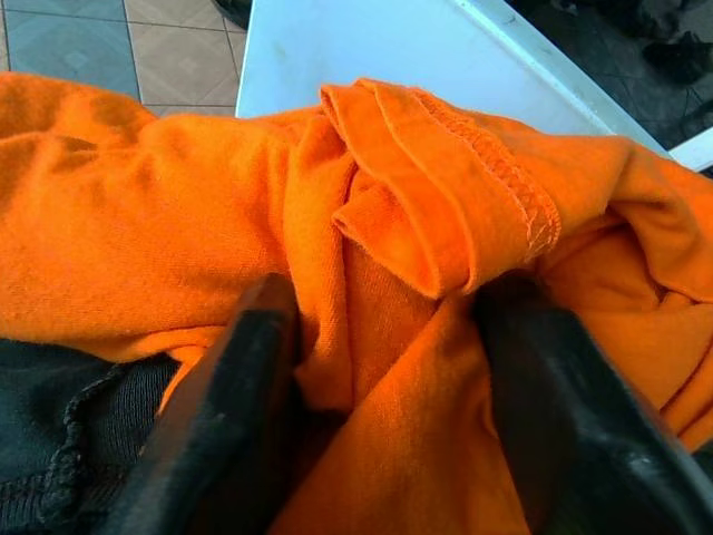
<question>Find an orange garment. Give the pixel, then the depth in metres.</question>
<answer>(167, 212), 0.101 m</answer>
